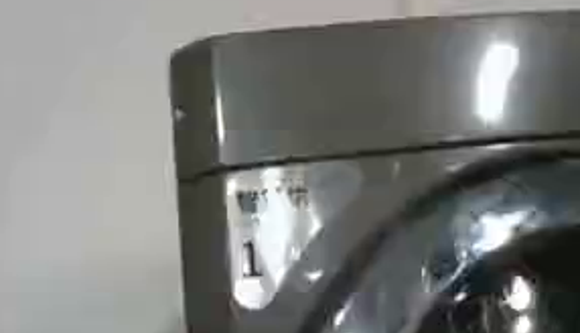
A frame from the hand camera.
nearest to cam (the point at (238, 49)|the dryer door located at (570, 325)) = dryer door located at (570, 325)
